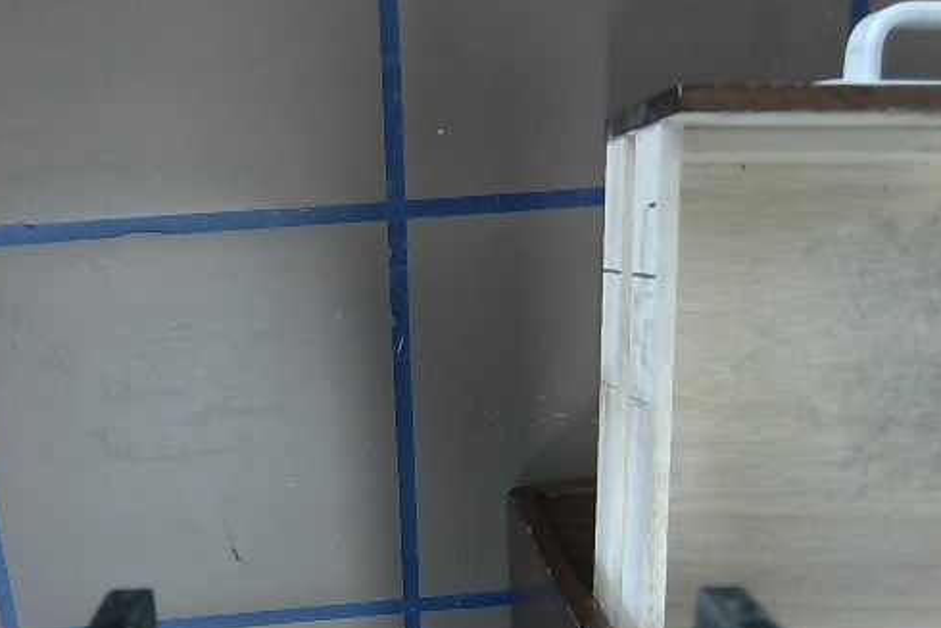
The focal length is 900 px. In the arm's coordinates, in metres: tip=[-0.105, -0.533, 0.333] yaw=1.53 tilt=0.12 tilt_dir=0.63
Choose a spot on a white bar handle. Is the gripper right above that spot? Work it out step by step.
White bar handle: pixel (924, 14)
Where the gripper would land: (348, 268)
Error right in the picture: about 0.209 m
Error up in the picture: about 0.110 m
Picture right, in the arm's axes = (cos(yaw), sin(yaw)) = (cos(1.53), sin(1.53)) = (0.041, 0.999)
Picture up, in the arm's axes = (-sin(yaw), cos(yaw)) = (-0.999, 0.041)
Move = error right * picture right + error up * picture up = 0.209 * (0.041, 0.999) + 0.110 * (-0.999, 0.041) = (-0.101, 0.213) m
Goal = tip + move = (-0.105, -0.533) + (-0.101, 0.213) = (-0.206, -0.320) m
Length of the move = sqrt((-0.101)^2 + 0.213^2) = 0.236 m
Lined up (within 0.02 m)? 0.236 >= 0.02, so no
